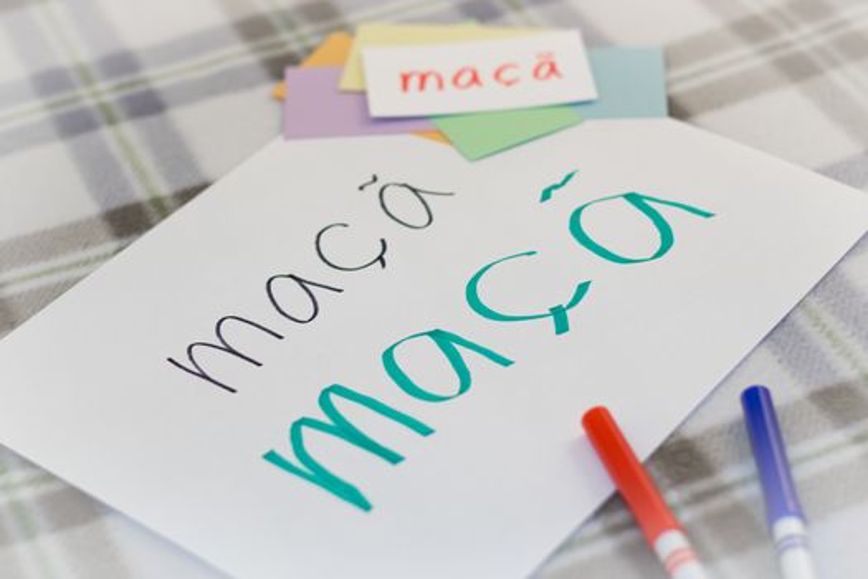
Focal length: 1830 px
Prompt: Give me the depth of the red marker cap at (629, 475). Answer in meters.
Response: approx. 0.504 meters

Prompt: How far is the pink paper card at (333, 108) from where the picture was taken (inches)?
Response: approx. 25.0 inches

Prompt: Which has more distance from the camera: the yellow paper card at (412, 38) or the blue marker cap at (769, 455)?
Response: the yellow paper card

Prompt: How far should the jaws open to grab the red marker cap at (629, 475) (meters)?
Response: approx. 0.009 meters

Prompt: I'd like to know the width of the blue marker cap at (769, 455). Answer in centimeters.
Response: approx. 0.9 centimeters

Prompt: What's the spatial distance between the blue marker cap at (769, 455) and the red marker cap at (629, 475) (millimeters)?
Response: approx. 40 millimeters

